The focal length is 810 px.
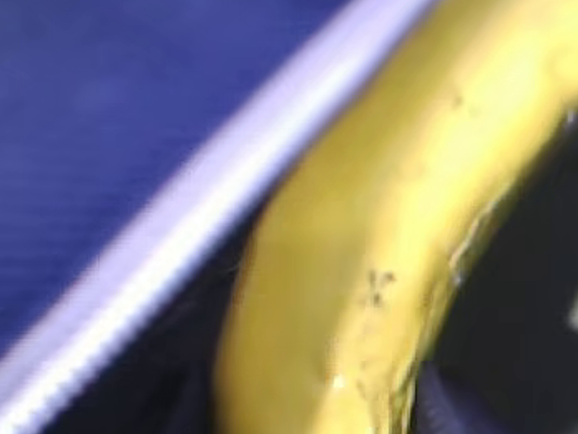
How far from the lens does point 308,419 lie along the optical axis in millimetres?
94

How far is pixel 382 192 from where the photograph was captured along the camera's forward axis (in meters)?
0.10

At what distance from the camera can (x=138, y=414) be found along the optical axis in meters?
0.10

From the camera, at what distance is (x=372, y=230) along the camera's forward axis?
3.75 inches

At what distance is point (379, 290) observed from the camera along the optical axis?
95 millimetres

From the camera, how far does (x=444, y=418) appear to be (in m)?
0.10

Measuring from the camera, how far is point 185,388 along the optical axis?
0.348 ft
